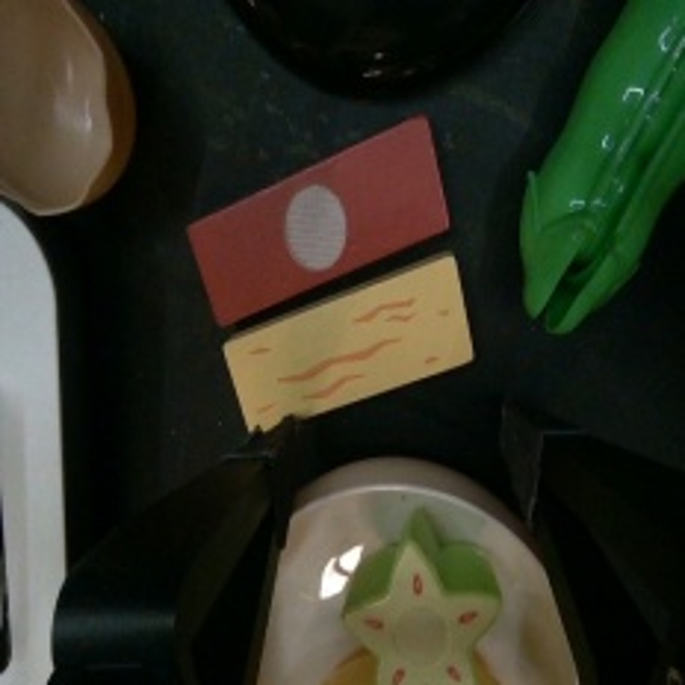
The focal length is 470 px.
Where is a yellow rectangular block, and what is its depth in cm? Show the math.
Position in the image: (408, 326)
Opposite edges: (234, 383), (461, 307)
Apparent span = √((461 − 234)² + (383 − 307)²) = 239 px
Real span ≈ 7.6 cm
Distance from the camera = focal length × real span ÷ apparent span = 470 × 7.6 ÷ 239 = 14.9 cm
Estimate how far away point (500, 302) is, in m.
0.146
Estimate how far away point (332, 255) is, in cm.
14.1
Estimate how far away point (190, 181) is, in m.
0.148
